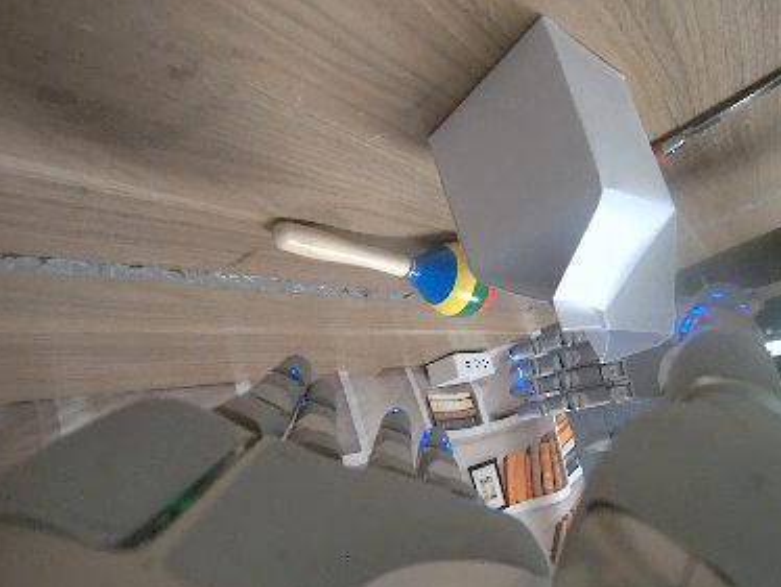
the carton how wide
It measures about 0.091m.
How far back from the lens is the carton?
That's 0.185m.
